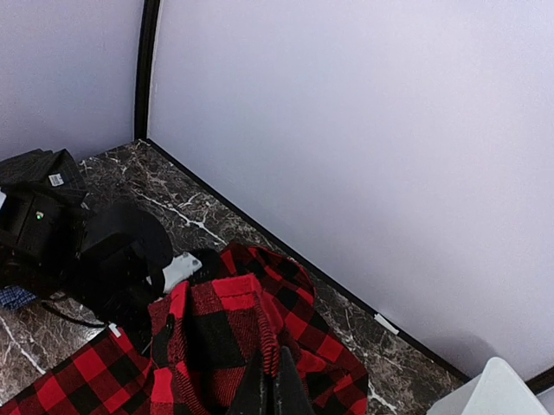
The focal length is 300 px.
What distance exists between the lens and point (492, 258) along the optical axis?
386 millimetres

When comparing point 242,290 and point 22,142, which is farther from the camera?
point 22,142

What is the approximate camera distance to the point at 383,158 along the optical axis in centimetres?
44.6

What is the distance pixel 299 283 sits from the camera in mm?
546

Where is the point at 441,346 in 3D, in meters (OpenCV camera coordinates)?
(0.363, 0.292, 0.508)

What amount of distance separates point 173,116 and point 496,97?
0.69 meters

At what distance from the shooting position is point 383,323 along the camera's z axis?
551 millimetres

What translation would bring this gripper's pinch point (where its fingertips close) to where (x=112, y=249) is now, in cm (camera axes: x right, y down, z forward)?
(-12.8, -1.8, 12.5)

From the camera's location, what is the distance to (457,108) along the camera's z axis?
34.3cm

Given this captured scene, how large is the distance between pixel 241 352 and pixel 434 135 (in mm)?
407

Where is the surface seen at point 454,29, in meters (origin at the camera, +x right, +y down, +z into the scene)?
(0.251, -0.241, 0.296)

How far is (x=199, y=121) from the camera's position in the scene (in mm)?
656

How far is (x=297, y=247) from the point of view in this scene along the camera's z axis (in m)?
0.64

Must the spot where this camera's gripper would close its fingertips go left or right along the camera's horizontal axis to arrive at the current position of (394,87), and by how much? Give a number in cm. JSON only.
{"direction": "right", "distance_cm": 18.4}

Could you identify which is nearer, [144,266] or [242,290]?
[242,290]

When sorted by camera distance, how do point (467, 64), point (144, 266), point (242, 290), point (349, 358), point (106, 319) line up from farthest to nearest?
point (349, 358)
point (467, 64)
point (106, 319)
point (144, 266)
point (242, 290)

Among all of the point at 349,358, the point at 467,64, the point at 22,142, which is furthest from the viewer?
the point at 22,142

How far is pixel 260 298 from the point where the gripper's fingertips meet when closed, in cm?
2.2

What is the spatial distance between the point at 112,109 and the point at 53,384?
669 millimetres

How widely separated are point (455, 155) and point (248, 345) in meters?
0.41

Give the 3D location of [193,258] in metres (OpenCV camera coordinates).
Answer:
(-0.091, 0.061, 0.345)

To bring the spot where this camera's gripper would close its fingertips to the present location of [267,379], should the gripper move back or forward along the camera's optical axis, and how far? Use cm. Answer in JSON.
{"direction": "back", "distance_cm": 2.0}

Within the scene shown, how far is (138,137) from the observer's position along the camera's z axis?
81.6 cm

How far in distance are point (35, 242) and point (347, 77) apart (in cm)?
45.5

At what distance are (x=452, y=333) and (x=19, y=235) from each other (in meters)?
0.68

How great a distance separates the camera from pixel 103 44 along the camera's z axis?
1.826 feet

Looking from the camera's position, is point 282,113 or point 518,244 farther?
point 282,113
